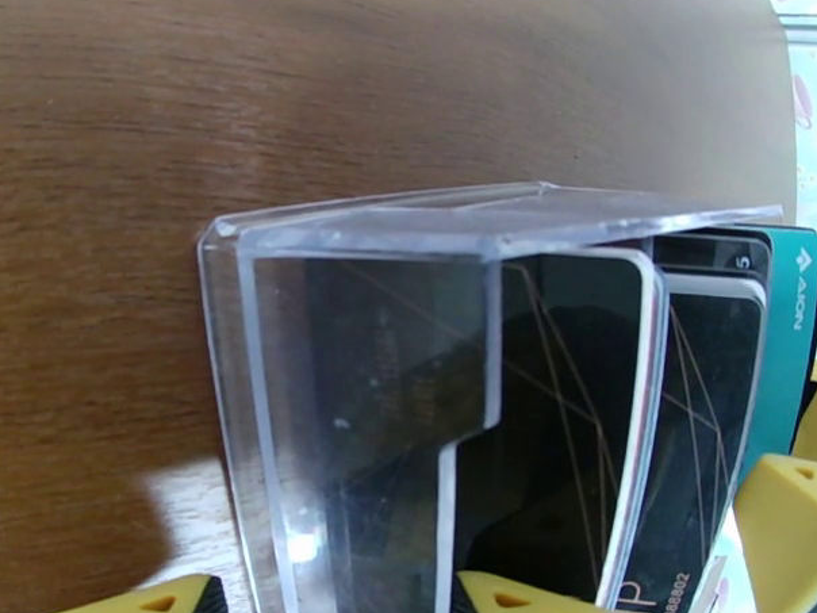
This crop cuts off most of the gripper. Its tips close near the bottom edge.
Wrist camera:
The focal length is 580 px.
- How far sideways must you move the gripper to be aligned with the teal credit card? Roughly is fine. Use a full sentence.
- The side offset from the fingertips to the teal credit card works out to 10 centimetres to the right.
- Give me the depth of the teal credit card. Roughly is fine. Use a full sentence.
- The camera is separated from the teal credit card by 9 centimetres.
